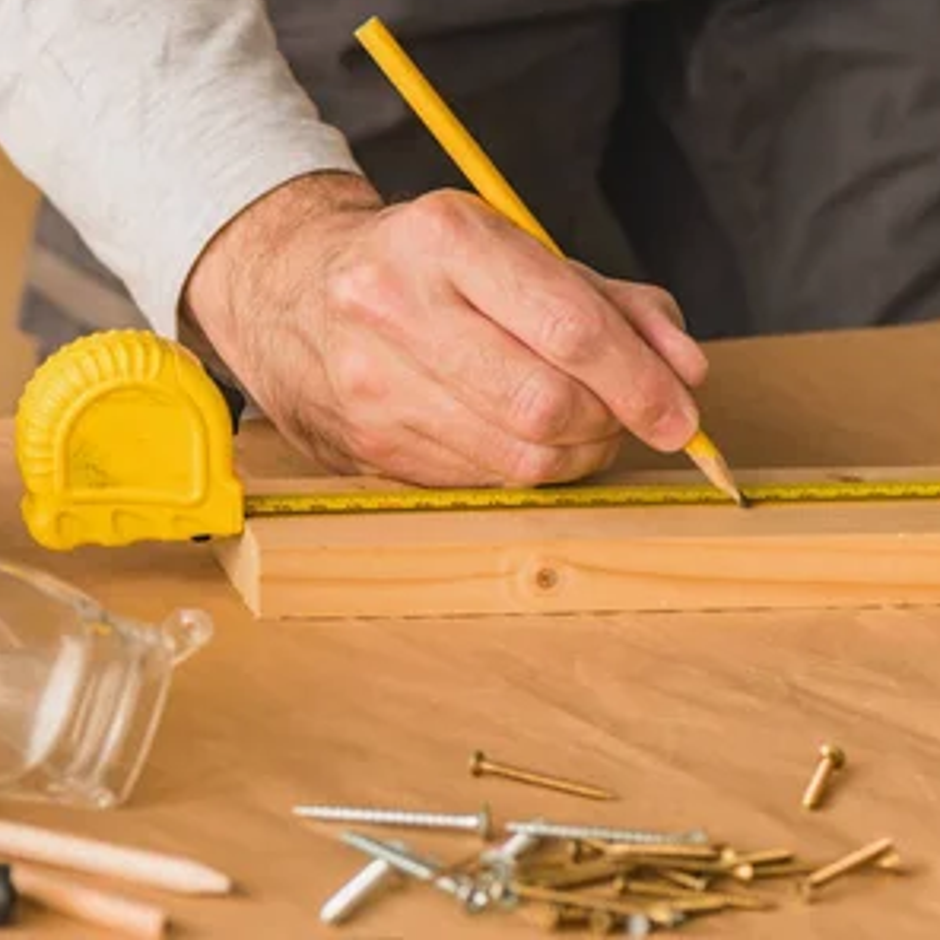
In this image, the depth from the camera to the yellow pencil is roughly 1.15 meters.
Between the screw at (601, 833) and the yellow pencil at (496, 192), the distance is 0.30 meters.
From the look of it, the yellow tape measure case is 1.05 meters from the camera.
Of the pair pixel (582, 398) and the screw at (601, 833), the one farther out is pixel (582, 398).
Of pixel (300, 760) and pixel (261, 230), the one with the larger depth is pixel (261, 230).
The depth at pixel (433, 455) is 1.11 meters.
